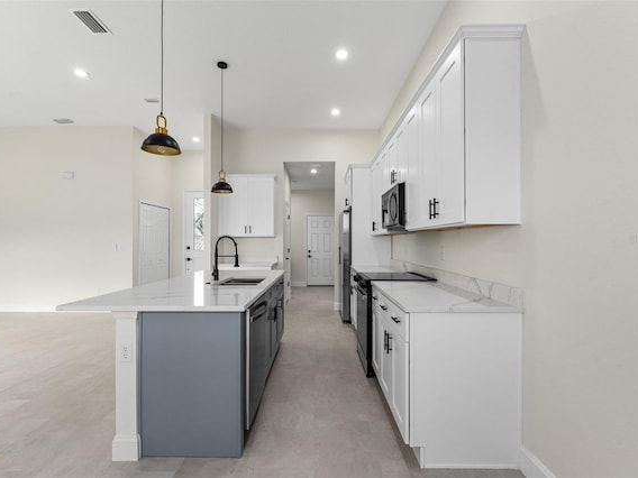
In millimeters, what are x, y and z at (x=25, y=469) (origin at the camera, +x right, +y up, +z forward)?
(-1728, -1357, 1728)

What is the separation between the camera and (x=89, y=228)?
223 inches

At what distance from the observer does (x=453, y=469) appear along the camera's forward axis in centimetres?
173

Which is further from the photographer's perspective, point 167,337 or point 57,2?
point 57,2

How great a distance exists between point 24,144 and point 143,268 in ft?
10.4

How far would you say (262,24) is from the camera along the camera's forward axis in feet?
9.99

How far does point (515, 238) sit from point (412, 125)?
1.29m

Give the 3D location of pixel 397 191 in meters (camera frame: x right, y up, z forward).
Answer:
(0.73, 0.45, 2.88)

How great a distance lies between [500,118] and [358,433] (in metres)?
2.19

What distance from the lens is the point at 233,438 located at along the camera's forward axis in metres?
1.80

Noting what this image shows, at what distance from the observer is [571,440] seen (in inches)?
55.9

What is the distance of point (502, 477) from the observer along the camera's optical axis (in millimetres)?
1677

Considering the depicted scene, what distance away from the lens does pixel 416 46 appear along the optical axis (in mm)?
3435

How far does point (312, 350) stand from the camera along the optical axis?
368 cm

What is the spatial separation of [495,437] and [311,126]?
17.4 ft

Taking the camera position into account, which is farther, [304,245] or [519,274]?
[304,245]

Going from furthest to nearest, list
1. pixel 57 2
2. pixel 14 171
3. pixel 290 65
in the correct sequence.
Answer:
1. pixel 14 171
2. pixel 290 65
3. pixel 57 2

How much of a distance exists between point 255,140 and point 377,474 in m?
5.55

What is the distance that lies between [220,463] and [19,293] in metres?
6.34

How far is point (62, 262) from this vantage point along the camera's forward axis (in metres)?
5.63

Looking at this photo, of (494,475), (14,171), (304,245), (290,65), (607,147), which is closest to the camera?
(607,147)

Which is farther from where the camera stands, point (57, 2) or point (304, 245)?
point (304, 245)

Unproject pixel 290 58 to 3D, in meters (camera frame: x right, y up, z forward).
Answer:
(-0.35, 2.17, 3.64)
